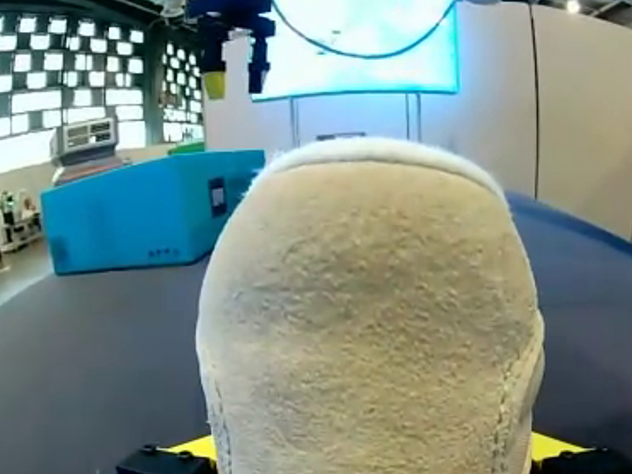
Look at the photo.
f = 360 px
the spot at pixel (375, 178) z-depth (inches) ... 2.4
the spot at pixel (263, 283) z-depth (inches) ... 2.5
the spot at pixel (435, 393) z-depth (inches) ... 2.2
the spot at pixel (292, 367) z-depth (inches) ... 2.4
